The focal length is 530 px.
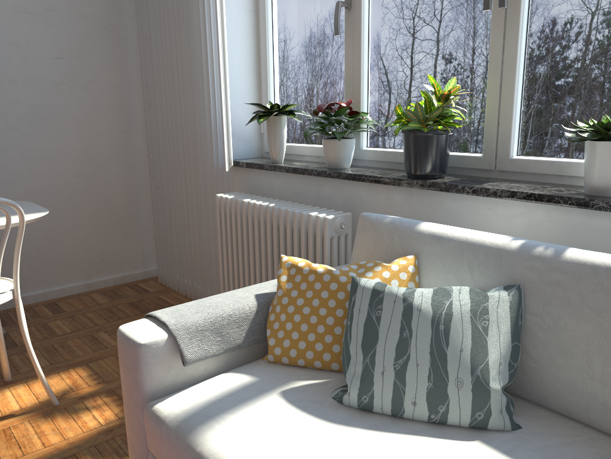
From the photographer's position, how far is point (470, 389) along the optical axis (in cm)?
123

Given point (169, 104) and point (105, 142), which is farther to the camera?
point (105, 142)

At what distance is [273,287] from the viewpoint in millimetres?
1777

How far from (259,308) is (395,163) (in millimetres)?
1068

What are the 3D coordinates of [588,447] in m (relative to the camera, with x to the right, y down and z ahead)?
(0.63, 0.46, 1.17)

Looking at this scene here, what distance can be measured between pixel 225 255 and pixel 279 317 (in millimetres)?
1230

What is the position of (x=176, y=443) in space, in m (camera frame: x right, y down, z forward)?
(-0.32, 0.50, 1.30)

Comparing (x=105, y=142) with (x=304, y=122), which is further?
(x=105, y=142)

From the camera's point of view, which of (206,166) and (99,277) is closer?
(206,166)

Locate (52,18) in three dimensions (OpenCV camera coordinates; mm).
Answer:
(-1565, -1360, 3276)

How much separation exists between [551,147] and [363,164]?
0.89 meters

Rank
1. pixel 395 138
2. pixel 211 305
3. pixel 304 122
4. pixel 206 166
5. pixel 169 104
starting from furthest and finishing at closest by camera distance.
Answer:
1. pixel 169 104
2. pixel 206 166
3. pixel 304 122
4. pixel 395 138
5. pixel 211 305

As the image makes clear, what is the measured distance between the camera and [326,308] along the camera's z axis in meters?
1.55

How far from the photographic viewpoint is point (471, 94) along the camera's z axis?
81.6 inches

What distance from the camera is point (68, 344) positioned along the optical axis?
9.29ft

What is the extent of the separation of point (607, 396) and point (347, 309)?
67 cm

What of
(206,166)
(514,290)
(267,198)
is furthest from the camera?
(206,166)

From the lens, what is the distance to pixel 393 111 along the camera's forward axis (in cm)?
238

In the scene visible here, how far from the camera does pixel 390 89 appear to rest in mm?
2370

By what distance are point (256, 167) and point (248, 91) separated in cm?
53

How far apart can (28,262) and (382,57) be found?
257cm

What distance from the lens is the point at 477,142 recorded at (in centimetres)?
209

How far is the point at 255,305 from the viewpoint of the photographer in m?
1.65
